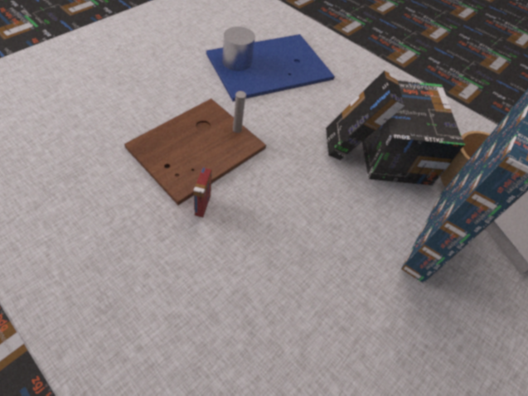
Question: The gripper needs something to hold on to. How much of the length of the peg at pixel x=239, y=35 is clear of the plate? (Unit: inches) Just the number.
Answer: 2.1

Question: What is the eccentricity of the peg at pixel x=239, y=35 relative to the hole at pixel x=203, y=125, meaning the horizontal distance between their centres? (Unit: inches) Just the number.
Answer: 6.8

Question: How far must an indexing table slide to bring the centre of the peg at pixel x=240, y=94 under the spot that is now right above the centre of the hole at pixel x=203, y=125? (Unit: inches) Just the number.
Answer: 2.0

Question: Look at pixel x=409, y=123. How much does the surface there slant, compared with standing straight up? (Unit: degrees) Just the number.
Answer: 90

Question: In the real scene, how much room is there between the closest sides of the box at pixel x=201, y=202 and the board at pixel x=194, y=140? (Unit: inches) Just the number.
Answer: 0.2

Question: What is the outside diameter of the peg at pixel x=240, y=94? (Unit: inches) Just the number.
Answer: 0.5

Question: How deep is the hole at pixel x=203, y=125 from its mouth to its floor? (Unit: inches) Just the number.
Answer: 0.2

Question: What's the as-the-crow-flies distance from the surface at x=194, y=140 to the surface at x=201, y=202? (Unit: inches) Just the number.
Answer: 5.1

